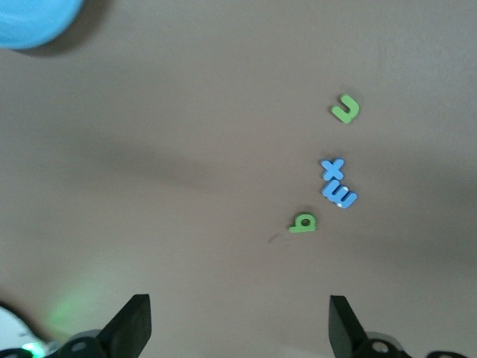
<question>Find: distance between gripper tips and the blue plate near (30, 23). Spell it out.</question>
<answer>fourteen inches</answer>
